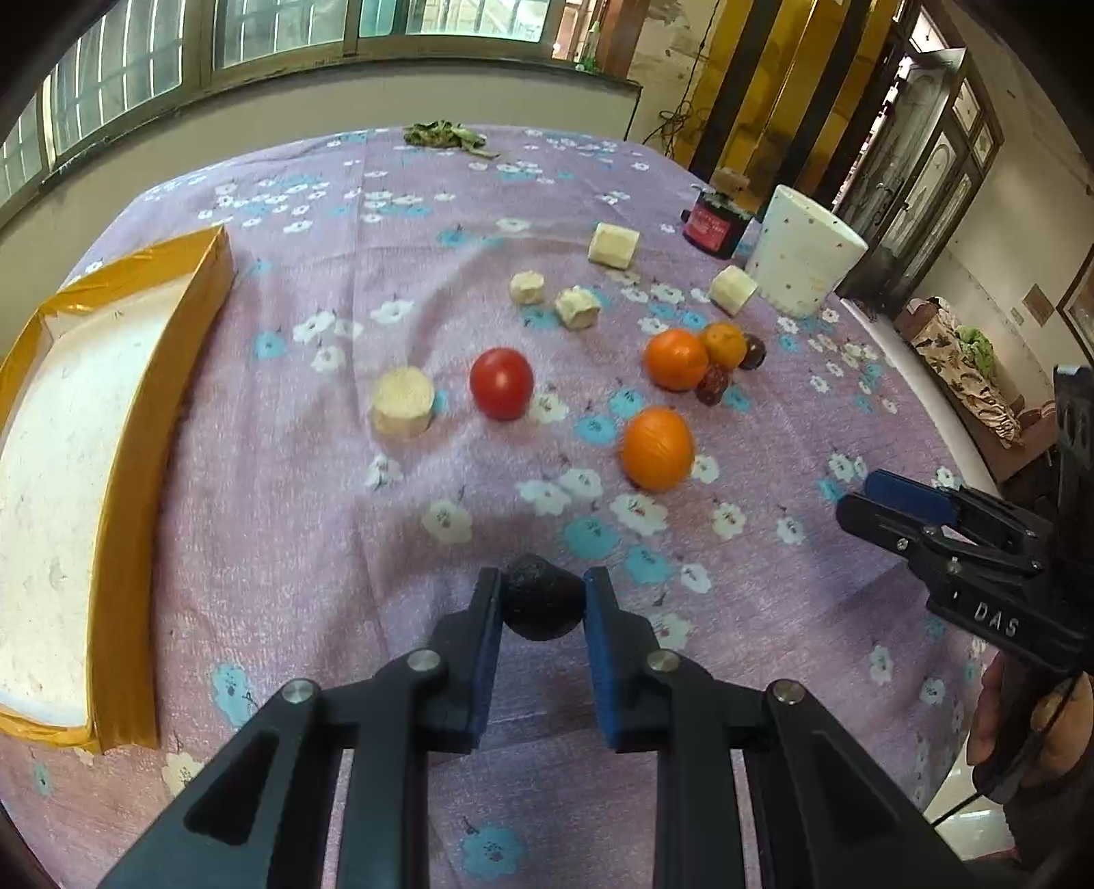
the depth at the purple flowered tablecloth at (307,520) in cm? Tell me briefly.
14.9 centimeters, roughly.
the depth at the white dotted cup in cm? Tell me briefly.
27.1 centimeters, roughly.
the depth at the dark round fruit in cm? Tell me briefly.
11.2 centimeters, roughly.
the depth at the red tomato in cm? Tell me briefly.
17.9 centimeters, roughly.
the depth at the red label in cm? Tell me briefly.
33.0 centimeters, roughly.
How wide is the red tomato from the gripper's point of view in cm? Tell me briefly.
About 2.9 centimeters.
